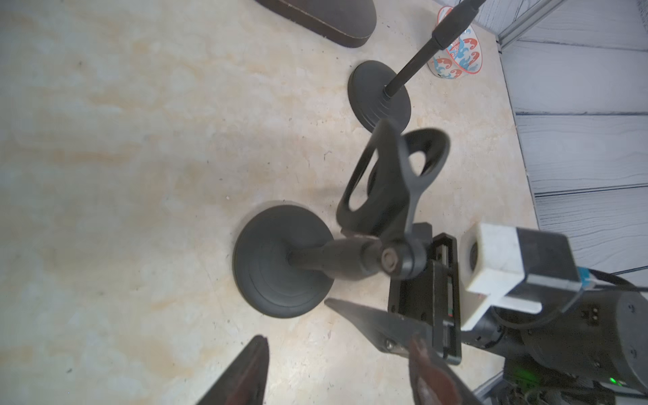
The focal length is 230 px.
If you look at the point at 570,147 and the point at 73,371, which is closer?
the point at 73,371

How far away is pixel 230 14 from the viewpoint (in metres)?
0.272

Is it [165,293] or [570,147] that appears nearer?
[165,293]

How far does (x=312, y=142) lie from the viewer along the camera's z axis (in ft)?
0.972

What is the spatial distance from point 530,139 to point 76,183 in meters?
0.878

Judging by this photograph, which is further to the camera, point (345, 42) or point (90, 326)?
point (345, 42)

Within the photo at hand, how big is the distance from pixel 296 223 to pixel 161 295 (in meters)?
0.137

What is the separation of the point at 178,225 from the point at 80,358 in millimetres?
112

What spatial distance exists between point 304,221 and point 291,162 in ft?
0.235

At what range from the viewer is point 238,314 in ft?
0.742

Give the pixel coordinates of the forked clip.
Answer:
[396,176]

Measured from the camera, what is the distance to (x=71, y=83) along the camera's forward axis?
197mm

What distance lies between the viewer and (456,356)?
0.163m

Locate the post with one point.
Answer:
(329, 257)

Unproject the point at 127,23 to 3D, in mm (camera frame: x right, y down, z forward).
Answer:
(-200, -176, 223)

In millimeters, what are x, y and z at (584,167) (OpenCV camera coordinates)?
(599, -108, 537)

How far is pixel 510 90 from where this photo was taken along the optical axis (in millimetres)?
634

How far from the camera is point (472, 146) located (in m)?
0.467

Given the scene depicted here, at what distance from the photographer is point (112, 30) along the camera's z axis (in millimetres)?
216
